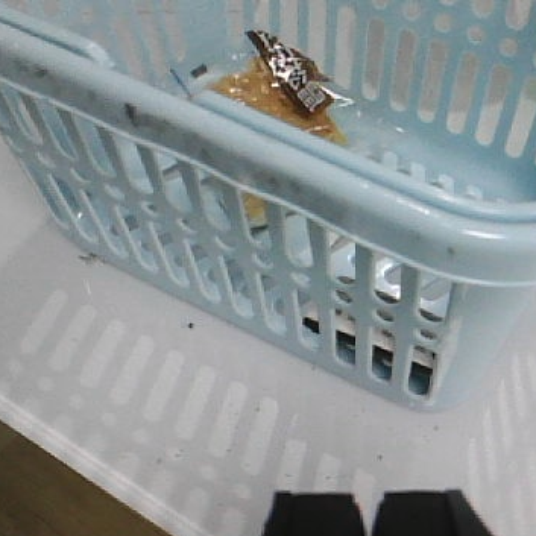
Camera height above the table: 0.349m.
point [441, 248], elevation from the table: 0.181m.
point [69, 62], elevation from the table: 0.189m.
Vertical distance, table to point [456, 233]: 0.187m.
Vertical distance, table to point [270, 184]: 0.178m.
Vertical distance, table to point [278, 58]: 0.071m.
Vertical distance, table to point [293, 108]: 0.056m.
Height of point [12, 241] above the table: 0.000m.
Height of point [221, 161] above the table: 0.178m.
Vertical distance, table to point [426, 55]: 0.072m.
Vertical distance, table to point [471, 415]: 0.000m.
